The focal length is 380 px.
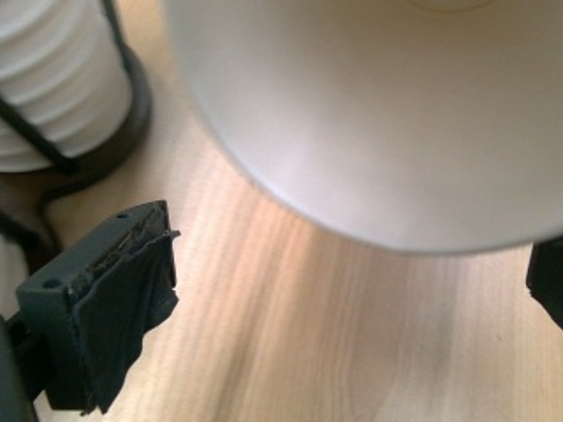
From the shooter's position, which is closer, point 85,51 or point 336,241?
point 85,51

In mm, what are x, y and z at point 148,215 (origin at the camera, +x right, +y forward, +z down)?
(-29, 87, 1)

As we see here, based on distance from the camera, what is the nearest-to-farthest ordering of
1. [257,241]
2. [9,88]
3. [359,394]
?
[9,88] → [359,394] → [257,241]

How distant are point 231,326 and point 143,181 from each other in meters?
0.09

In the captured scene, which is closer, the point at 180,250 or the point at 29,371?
the point at 29,371

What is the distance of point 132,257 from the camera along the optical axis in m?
0.08

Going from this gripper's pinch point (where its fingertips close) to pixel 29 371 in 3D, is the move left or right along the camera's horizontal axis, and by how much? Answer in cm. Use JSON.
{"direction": "left", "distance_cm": 5.8}

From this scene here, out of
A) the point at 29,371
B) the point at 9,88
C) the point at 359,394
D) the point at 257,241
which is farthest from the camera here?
the point at 257,241

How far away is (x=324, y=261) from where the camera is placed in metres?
0.19

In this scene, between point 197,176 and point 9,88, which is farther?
point 197,176

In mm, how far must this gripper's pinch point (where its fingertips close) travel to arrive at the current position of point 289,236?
89

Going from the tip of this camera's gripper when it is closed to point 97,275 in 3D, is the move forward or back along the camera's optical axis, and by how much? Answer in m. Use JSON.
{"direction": "back", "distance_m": 0.040}

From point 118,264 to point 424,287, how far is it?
16.2 cm

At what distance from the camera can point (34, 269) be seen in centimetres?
16.9

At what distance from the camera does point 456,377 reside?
0.18 metres

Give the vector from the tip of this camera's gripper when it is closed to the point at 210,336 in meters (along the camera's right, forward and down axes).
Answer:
(-0.051, 0.066, 0.055)

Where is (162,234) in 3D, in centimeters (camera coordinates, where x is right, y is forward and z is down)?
(-2.8, 9.2, 0.6)

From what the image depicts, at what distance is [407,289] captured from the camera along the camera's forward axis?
0.19 metres

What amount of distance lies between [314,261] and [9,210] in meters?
0.14

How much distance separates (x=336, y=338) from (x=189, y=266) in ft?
0.26

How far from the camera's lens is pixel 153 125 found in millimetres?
214

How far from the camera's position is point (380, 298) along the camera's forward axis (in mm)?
190

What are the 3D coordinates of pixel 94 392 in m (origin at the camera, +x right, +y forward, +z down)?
(-0.033, 0.069, 0.032)

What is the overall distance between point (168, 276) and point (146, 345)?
9.6cm

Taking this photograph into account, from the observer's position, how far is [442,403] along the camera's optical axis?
174 mm

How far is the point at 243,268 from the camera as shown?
18.9 cm

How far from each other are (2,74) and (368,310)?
174mm
